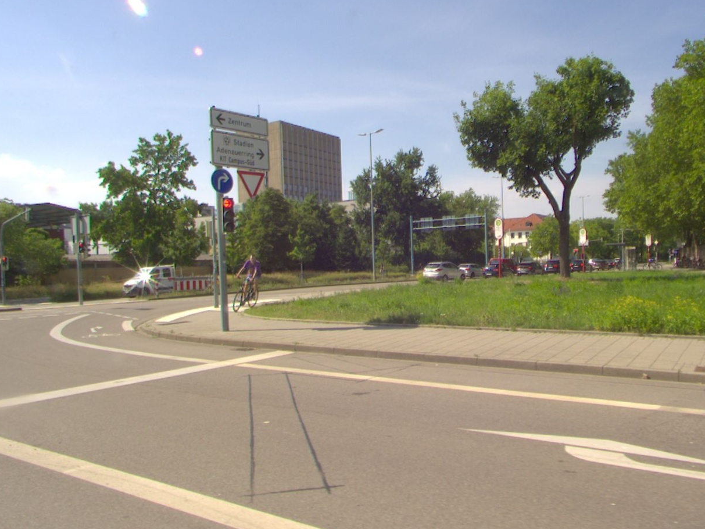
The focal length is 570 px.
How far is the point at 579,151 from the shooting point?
2736 centimetres

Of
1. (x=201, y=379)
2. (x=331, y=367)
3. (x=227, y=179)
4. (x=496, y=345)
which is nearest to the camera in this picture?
(x=201, y=379)

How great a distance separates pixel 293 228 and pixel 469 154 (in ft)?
156

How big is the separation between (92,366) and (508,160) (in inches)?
810

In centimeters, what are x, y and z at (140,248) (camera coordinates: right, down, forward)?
(-1898, -139, 5360)

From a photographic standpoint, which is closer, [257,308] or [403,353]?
[403,353]

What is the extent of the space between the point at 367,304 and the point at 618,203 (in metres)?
50.3

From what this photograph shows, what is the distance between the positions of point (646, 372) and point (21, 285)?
5655 cm

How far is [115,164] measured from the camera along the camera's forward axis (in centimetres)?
5566

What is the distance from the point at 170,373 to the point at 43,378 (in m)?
1.84

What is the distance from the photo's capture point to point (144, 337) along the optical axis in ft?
48.2

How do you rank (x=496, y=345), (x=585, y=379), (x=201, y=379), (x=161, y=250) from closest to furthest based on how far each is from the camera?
(x=585, y=379) → (x=201, y=379) → (x=496, y=345) → (x=161, y=250)

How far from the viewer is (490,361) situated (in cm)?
900

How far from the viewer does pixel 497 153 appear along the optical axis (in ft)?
89.5

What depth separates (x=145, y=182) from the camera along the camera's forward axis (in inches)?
2296

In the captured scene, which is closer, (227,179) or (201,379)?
(201,379)

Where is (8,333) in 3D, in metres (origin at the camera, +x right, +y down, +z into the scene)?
(-9.15, 1.78, 16.14)

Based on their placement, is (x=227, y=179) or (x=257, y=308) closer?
(x=227, y=179)

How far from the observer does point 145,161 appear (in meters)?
61.1

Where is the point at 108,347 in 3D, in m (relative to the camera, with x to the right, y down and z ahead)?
(-5.22, 1.74, 12.82)

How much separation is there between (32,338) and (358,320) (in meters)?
8.18

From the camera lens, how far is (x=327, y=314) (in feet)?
50.5

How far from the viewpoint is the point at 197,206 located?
57588 mm
